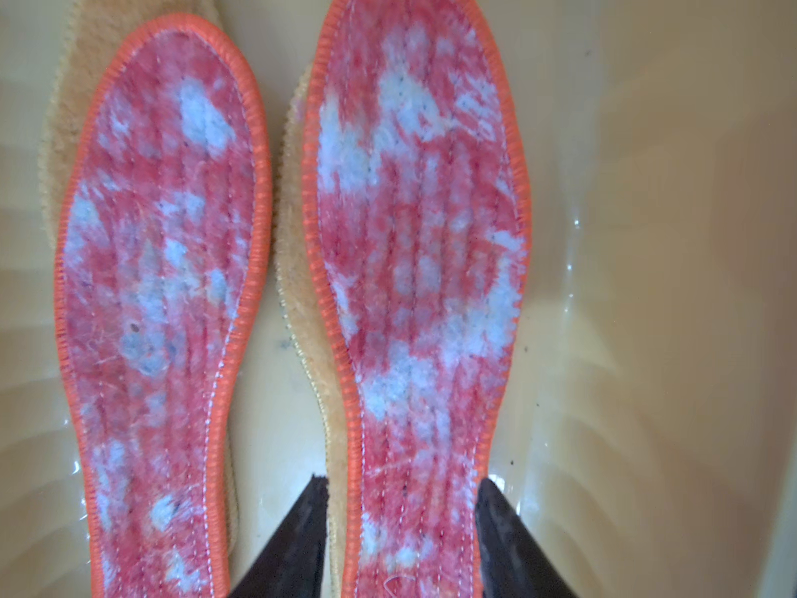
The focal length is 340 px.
Is the red-white mottled insole at 414,165 at a distance of less than 20 centimeters from the tips of the gripper fingers?
Answer: yep
